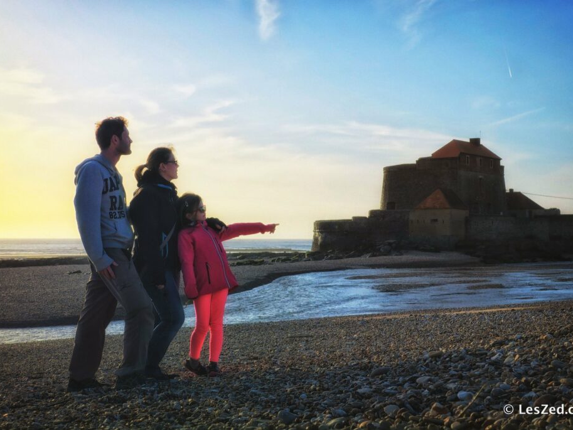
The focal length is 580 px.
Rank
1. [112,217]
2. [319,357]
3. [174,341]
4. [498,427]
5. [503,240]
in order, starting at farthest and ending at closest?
[503,240], [174,341], [319,357], [112,217], [498,427]

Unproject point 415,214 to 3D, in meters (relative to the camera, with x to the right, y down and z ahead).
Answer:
(8.85, -0.04, 39.59)

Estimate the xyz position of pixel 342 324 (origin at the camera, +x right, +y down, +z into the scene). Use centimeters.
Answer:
(78, 153, 804)

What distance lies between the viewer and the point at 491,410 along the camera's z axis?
313 cm

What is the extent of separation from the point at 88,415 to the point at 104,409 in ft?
0.39

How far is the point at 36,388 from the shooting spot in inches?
169

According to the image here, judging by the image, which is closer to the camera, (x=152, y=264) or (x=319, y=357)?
(x=152, y=264)

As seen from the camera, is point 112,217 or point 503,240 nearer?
point 112,217

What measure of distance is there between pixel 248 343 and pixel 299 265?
64.5 ft

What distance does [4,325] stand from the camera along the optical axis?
9.96 metres

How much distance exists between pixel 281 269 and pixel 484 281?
8511 mm

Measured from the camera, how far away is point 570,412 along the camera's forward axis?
2.97m

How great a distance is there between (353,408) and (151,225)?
6.41 ft

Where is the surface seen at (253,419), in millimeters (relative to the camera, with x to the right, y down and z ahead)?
(-186, 1141, 3223)

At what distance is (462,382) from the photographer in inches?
144

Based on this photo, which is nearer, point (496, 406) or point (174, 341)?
point (496, 406)

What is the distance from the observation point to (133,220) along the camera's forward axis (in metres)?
4.26

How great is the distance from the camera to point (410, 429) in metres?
2.89

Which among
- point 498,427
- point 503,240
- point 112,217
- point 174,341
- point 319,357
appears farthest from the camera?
point 503,240

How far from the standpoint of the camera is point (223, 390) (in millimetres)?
3933

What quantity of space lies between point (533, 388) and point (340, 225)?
38880mm

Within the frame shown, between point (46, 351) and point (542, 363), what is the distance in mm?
5269

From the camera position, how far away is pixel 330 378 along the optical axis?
4.15 metres
